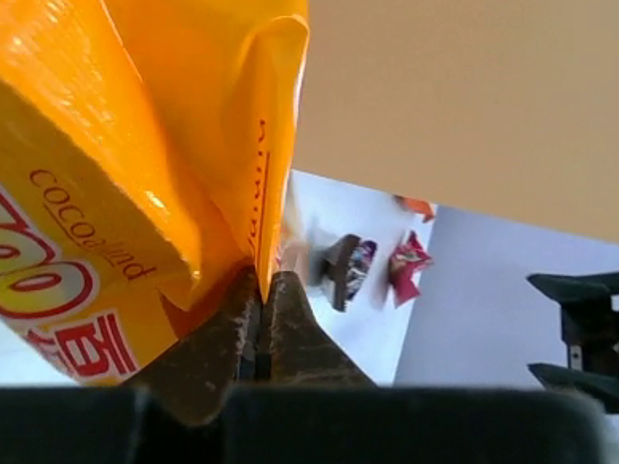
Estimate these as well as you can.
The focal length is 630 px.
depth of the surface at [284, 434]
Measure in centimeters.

Approximately 3.3 centimetres.

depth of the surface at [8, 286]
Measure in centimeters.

Approximately 12.3 centimetres.

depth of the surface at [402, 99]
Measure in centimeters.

Approximately 28.3 centimetres.

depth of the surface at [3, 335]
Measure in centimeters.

Approximately 24.1 centimetres.

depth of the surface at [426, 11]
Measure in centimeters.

Approximately 25.1 centimetres.

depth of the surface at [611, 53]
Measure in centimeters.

Approximately 23.4 centimetres.

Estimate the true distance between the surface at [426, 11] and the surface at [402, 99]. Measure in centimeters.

I get 4.3 centimetres.

